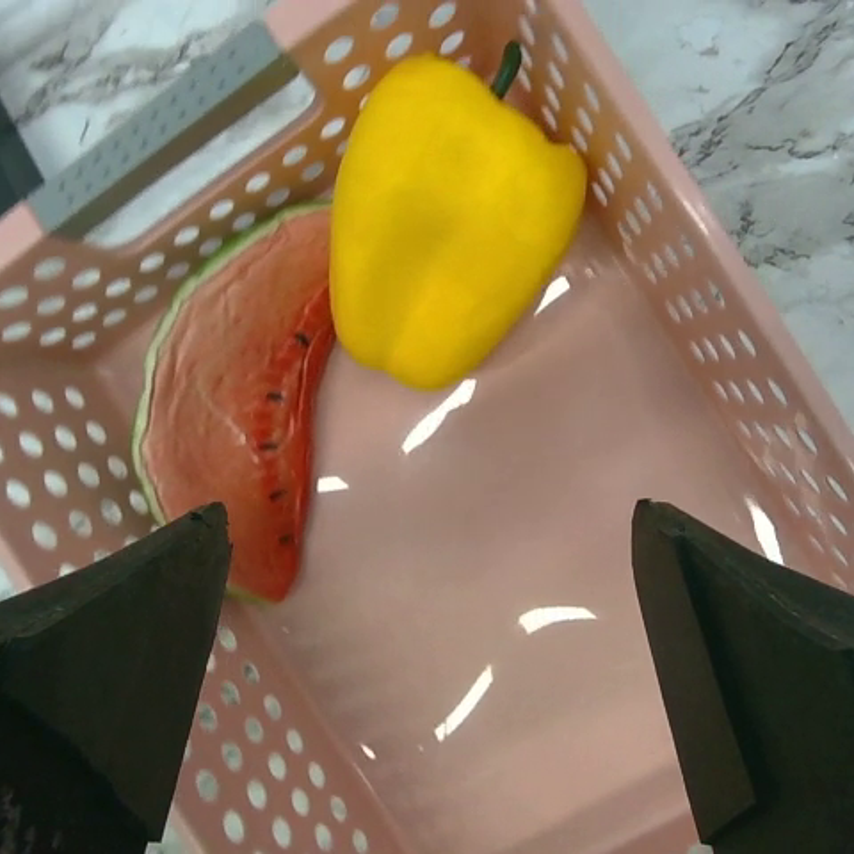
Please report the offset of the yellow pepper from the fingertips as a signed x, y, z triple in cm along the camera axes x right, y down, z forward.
(0.5, -7.9, 3.4)
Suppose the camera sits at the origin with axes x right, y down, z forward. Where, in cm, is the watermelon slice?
(-7.3, -3.1, 23.4)
